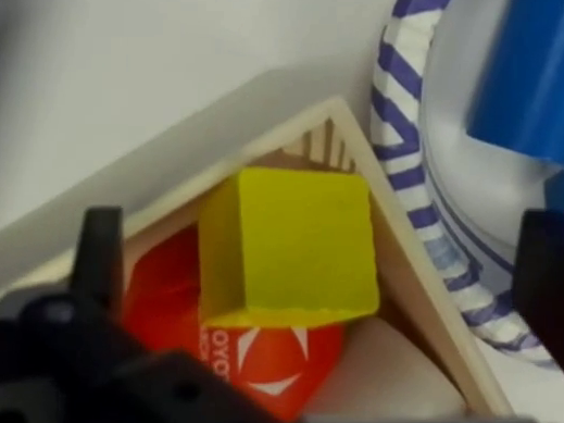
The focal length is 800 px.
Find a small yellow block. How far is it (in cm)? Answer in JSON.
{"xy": [286, 240], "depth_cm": 17.7}
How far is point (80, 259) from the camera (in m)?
0.136
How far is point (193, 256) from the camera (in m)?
0.213
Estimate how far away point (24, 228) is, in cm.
23.2
